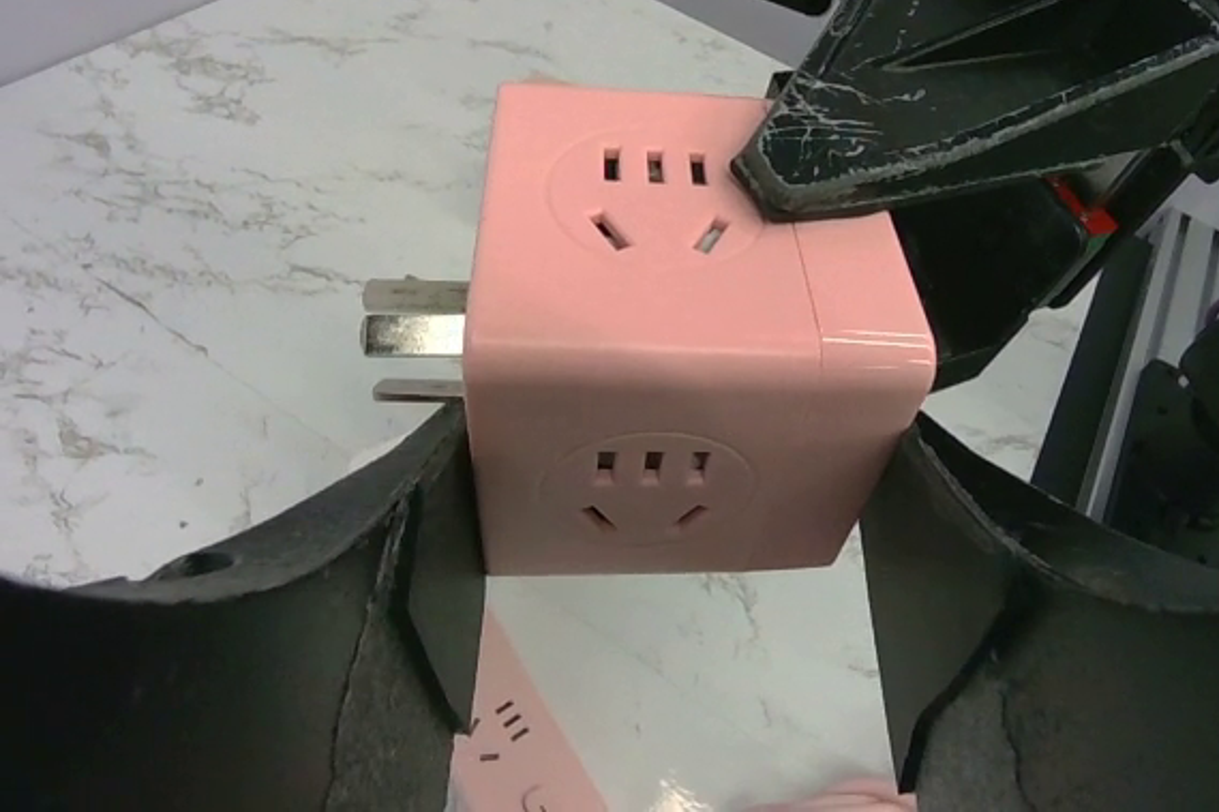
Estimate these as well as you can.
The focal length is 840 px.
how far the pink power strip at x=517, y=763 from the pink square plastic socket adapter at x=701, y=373 ~303 millimeters
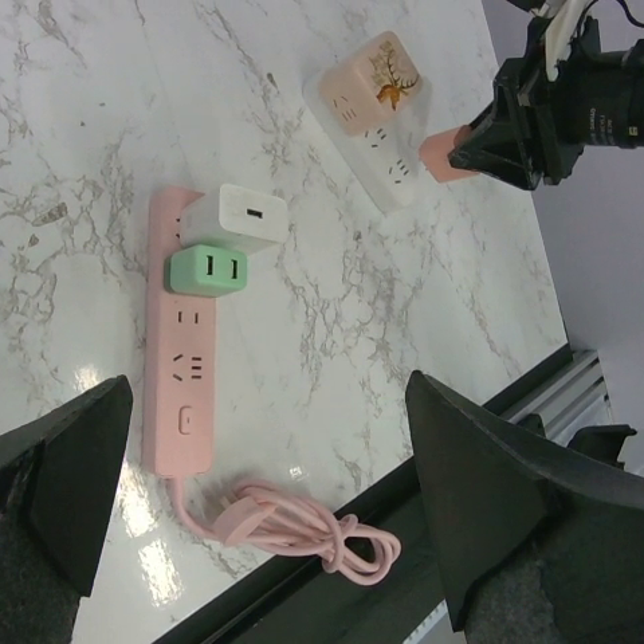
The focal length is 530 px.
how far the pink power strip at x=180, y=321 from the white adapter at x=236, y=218 ~83 millimeters
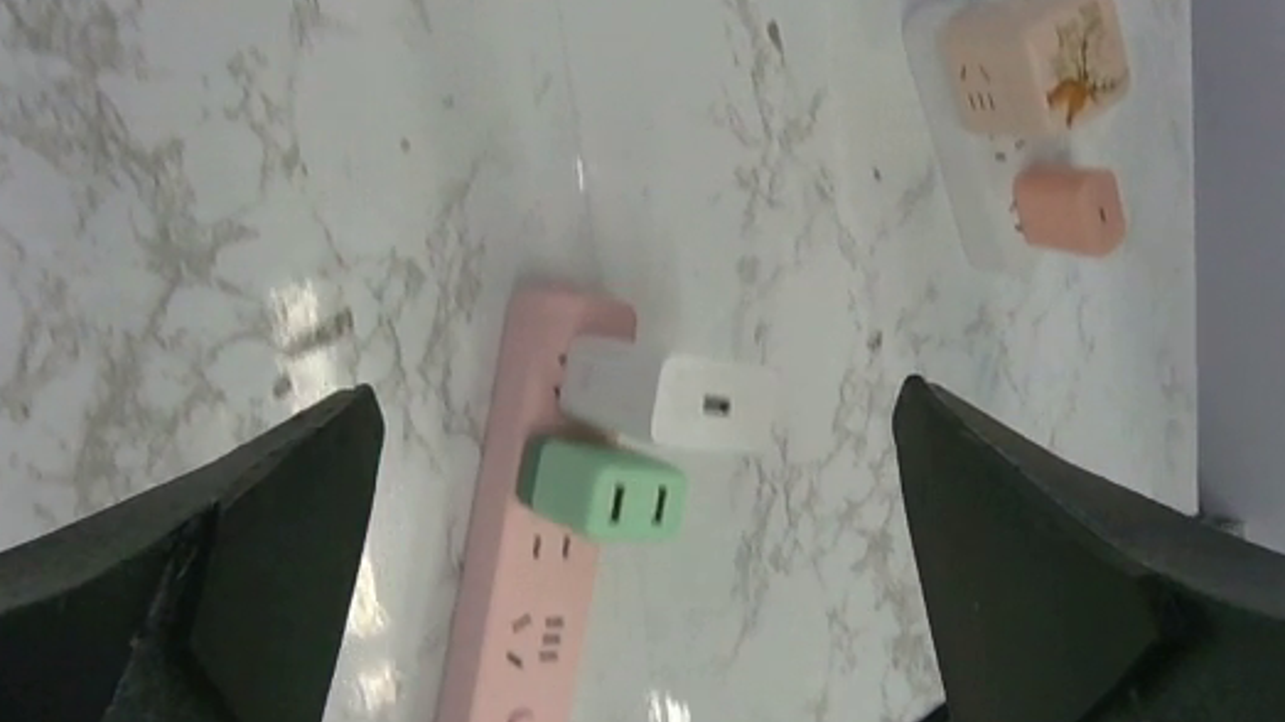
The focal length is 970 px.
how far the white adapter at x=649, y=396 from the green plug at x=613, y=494 ~35 millimeters
